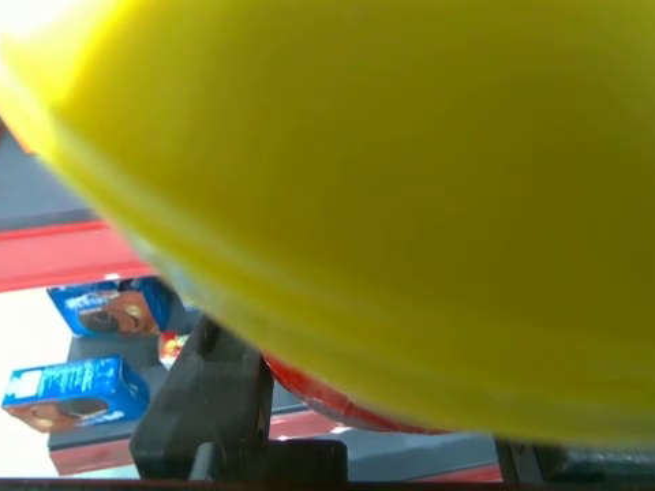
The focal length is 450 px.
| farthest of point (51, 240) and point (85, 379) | point (85, 379) |
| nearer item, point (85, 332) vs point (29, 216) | point (29, 216) |
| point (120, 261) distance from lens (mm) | 273 |
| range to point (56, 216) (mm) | 265 |
